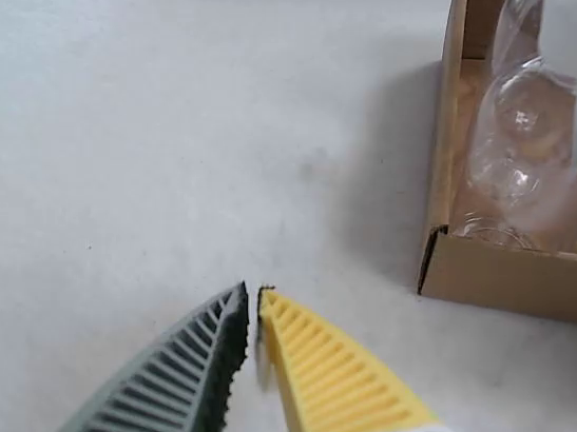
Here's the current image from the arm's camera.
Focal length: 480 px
The image puts point column 330, row 260 at a depth of 20.4 centimetres.
In this photo, of point column 450, row 243 and point column 368, row 257, the more distant one is point column 368, row 257.
Looking at point column 99, row 274 and point column 123, row 89, what sits nearer the lens is point column 99, row 274.
The camera sees point column 359, row 333 at a depth of 18.5 centimetres.
